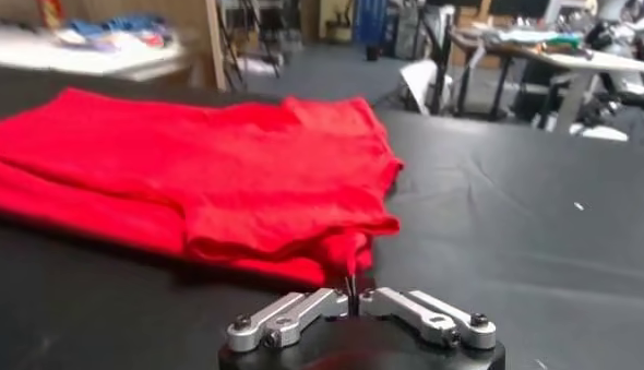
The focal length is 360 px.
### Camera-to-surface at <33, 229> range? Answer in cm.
I'd say 29.3 centimetres.

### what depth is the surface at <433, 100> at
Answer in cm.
Looks like 218.1 centimetres.

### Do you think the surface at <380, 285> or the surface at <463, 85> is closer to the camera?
The surface at <380, 285> is nearer the lens.

